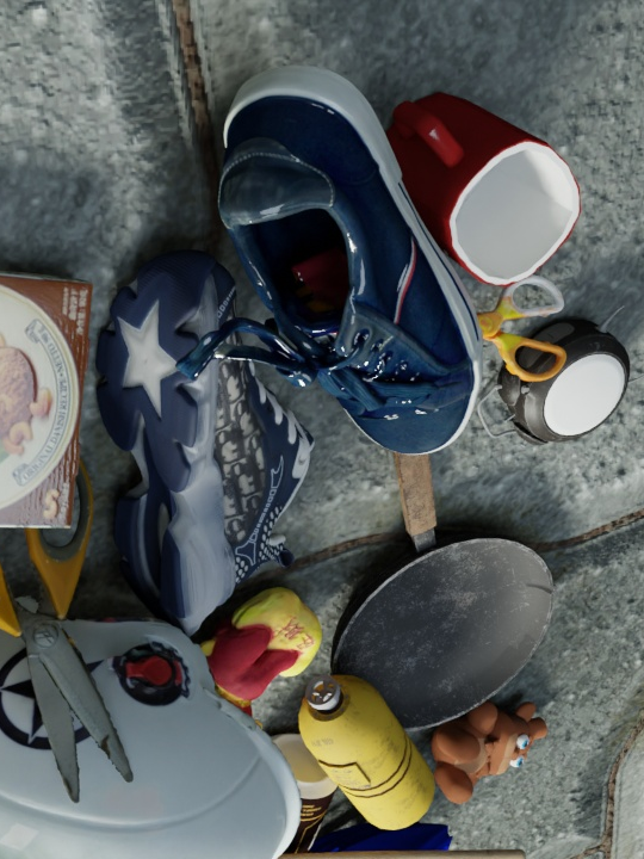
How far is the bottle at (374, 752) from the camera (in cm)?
86.2
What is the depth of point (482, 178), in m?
0.60
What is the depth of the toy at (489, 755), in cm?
99.9
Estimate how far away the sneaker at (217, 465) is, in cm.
70.2
